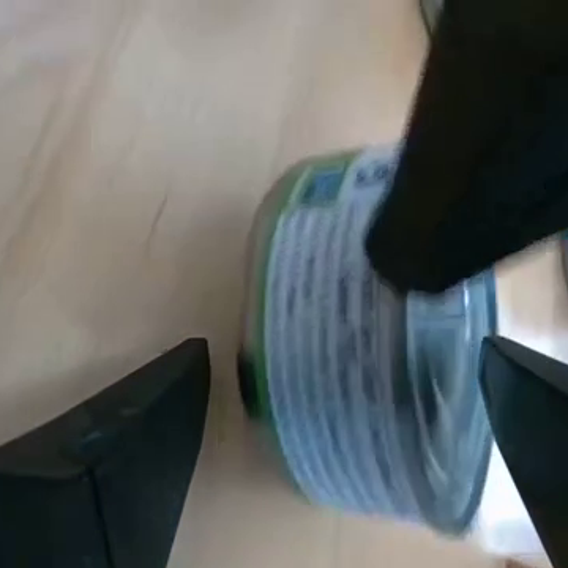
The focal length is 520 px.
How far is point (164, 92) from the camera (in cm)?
12.0
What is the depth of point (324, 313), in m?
0.096
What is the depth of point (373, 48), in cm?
18.3
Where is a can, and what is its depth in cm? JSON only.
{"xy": [358, 357], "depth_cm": 9.2}
